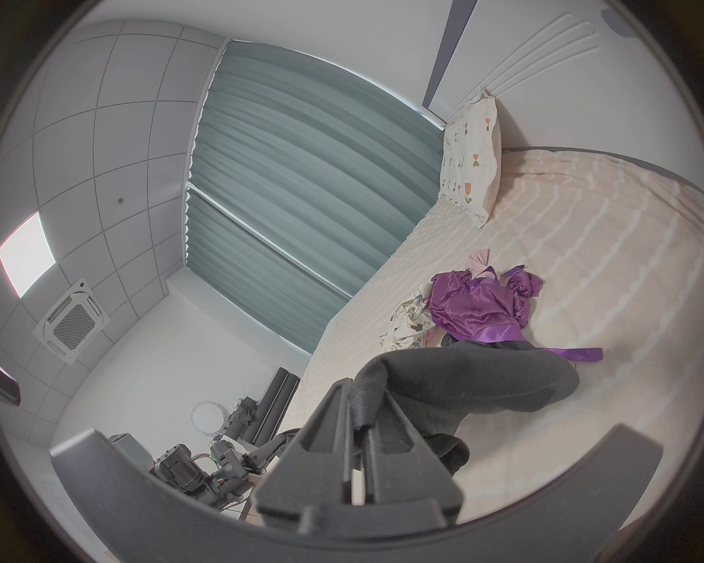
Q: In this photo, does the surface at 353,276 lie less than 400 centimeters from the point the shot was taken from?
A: Yep.
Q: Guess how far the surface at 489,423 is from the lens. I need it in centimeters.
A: About 21.7 centimeters.
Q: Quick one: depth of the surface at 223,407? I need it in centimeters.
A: About 212.0 centimeters.
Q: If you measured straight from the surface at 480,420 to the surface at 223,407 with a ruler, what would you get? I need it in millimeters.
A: About 3220 millimeters.
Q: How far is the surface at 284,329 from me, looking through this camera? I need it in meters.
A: About 2.880 meters.
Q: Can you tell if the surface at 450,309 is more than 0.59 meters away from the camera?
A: Nope.
